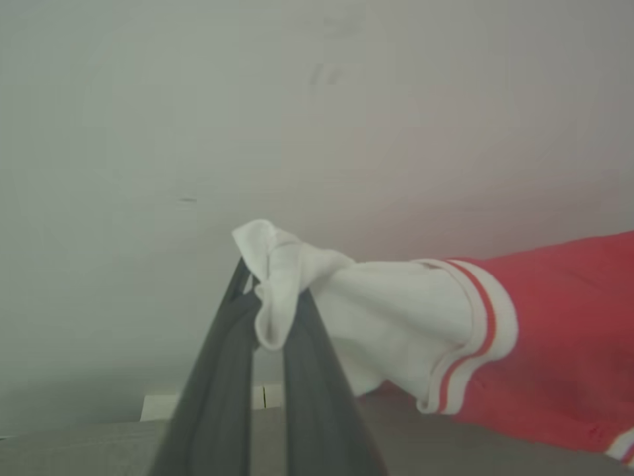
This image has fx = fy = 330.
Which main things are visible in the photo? A red and white garment, dark gripper fingers, a pale wall and a grey surface.
What is the distance between the camera and point [562, 70]? Round it. Answer in a sentence. I'd say 24 centimeters.
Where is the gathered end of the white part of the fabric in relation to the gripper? It is held between the tips of the gripper's fingers.
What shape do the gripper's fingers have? The fingers are long and taper towards their tips.
